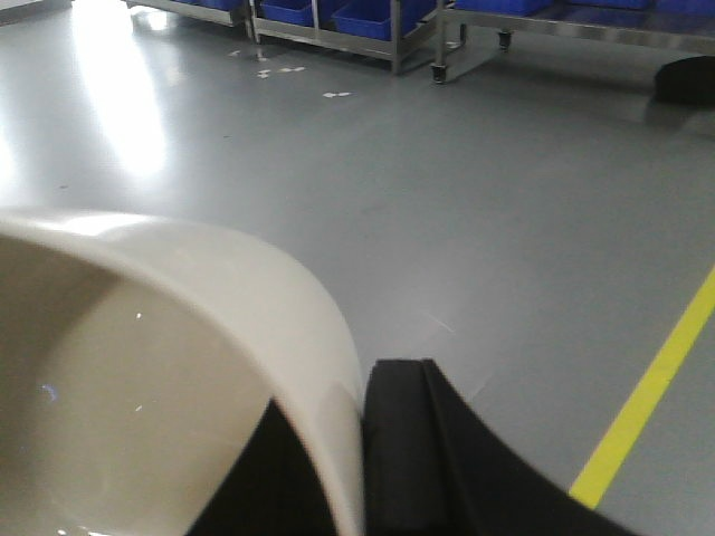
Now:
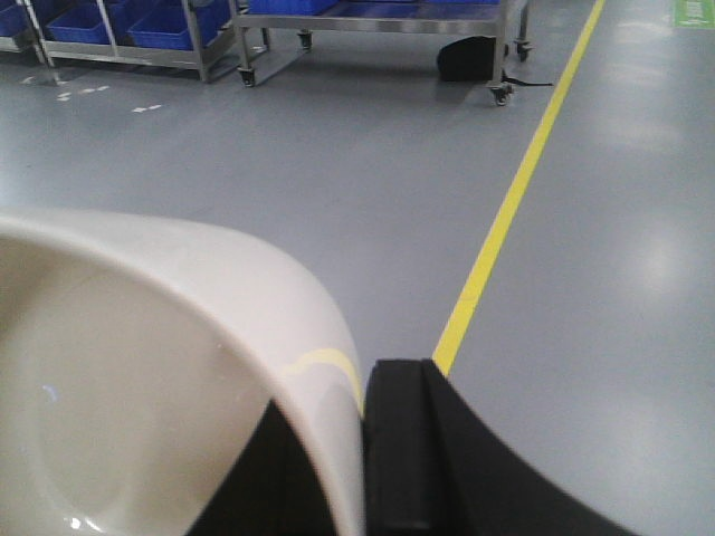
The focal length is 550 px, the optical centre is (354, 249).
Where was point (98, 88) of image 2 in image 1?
[295, 69]
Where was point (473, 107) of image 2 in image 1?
[693, 137]
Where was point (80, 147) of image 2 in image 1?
[271, 126]
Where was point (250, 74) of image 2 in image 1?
[442, 70]
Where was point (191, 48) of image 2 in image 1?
[389, 38]
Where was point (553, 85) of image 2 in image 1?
out of view
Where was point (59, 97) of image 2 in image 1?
[259, 73]
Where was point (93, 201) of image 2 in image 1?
[273, 180]
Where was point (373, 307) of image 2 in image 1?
[541, 353]
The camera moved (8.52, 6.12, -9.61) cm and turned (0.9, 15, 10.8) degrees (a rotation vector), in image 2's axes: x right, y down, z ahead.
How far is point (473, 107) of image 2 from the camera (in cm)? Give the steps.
Same point in image 1: (693, 137)
Lens distortion: small
Without the rotation = (693, 137) rotated by (-0.9, -15, -10.8) degrees = (496, 115)
Parallax in x = 496 - 473 = 23 px
Pixels from centre = 496 - 354 = 142 px
Depth = (focal length × move right - pixels from centre × move ahead) / parallax = (550 × 8.52 - 142 × (-9.61)) / 23 = (4686 - (-1364.62)) / 23 = 6050.62 / 23 = 263.1 cm
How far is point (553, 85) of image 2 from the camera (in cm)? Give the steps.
Same point in image 1: out of view, so can't triangulate
Depth by eye ≈ 279.5 cm
